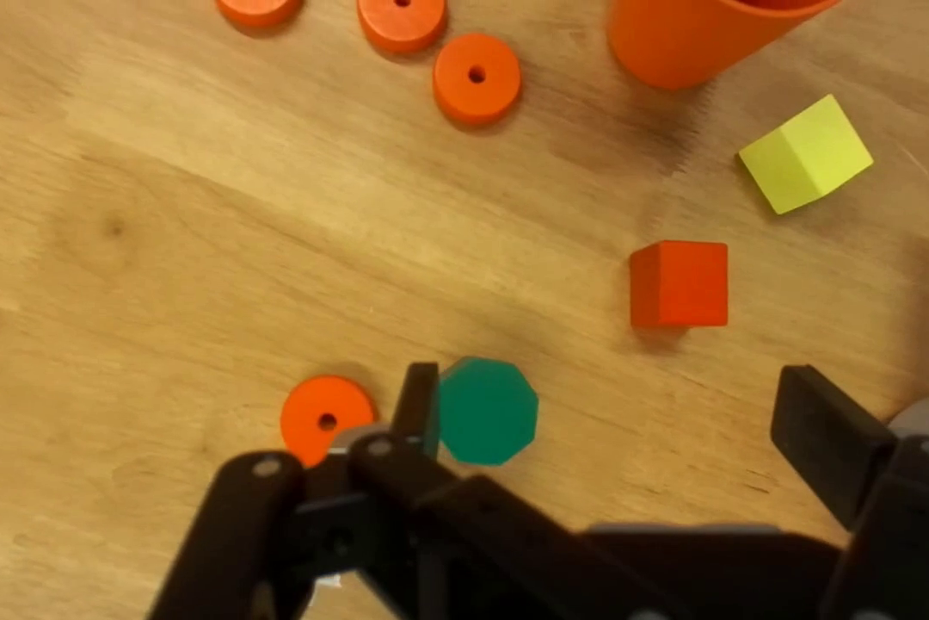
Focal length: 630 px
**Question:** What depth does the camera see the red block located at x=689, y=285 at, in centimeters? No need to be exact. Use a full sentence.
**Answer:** The red block located at x=689, y=285 sits 24 cm from the camera.

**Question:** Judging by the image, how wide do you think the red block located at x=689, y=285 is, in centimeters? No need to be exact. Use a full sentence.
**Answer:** A gripper closing on the red block located at x=689, y=285 needs an opening of about 4 cm.

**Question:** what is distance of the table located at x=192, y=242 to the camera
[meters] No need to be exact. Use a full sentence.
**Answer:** The z-distance from the camera to the table located at x=192, y=242 is 0.25 m.

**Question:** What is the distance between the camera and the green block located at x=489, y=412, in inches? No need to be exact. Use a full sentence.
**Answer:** The range from the camera to the green block located at x=489, y=412 is 9 in.

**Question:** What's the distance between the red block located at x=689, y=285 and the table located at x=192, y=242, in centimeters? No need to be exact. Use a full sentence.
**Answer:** The red block located at x=689, y=285 and the table located at x=192, y=242 are 20 cm apart.

